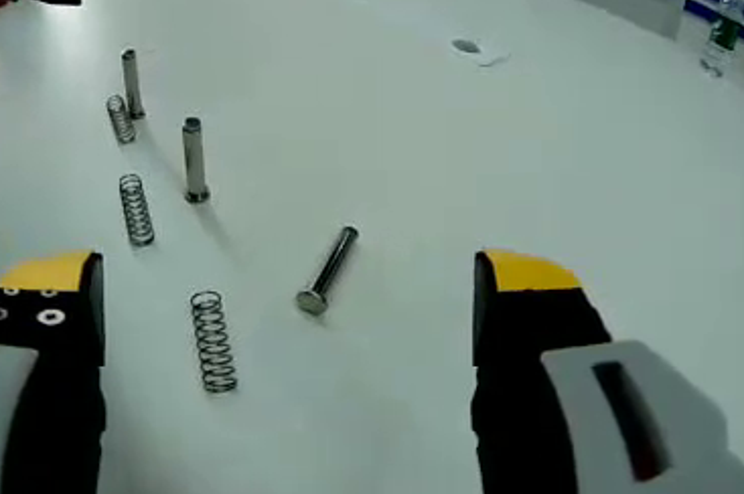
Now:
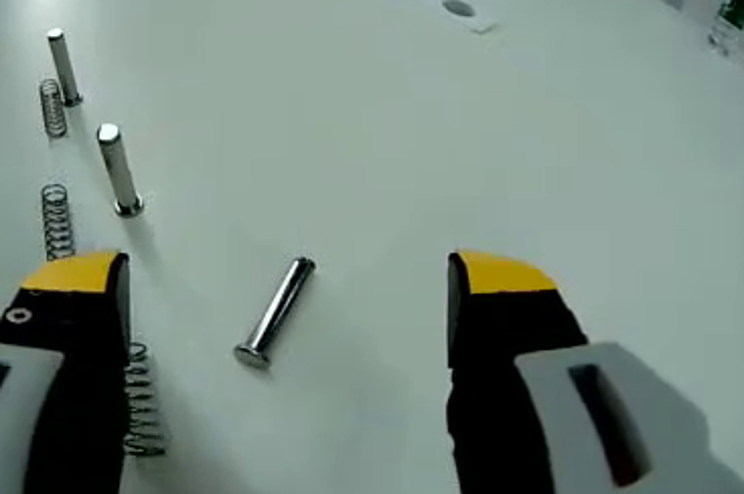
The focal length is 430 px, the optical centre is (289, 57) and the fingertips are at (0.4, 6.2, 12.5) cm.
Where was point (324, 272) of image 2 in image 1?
[365, 240]
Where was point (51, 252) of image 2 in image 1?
[131, 228]
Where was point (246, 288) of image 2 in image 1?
[300, 251]
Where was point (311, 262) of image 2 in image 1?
[354, 230]
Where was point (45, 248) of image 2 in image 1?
[126, 226]
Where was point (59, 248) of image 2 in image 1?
[139, 226]
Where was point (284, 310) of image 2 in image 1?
[333, 265]
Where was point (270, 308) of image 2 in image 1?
[324, 262]
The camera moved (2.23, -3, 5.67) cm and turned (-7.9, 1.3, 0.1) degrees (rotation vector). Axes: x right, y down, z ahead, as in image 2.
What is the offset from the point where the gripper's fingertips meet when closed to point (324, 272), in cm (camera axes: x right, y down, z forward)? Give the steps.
Match in image 1: (365, 240)
Lens distortion: significant, but it mostly cancels in the depth
Corrected for the turn = (365, 240) rotated by (7.9, -1.3, -0.1) degrees = (352, 173)
Shift in y = 173 − 272 = -99 px
Pixels from centre = 173 − 57 = 116 px
Depth = (focal length × move down − pixels from centre × move ahead) / shift = (430 × (-3) − 116 × 5.67) / (-99) = (-1290 − 657.72) / (-99) = -1947.72 / (-99) = 19.7 cm
Right of the camera ≈ 1.8 cm
Down from the camera ≈ 10.9 cm
Offset = (right, down, depth) − fingertips = (1.8, 10.9, 19.7) − (0.4, 6.2, 12.5) = (1.4, 4.7, 7.2) cm
Between the fingers? no
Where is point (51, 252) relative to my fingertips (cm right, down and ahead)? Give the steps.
Match in image 1: (131, 228)
Lens distortion: too large to triangulate
Depth ≈ 17.6 cm
Right of the camera ≈ -12.0 cm
Down from the camera ≈ 9.8 cm
Offset = (right, down, depth) − fingertips = (-12.0, 9.8, 17.6) − (0.4, 6.2, 12.5) = (-12.4, 3.6, 5.1) cm
Between the fingers? no
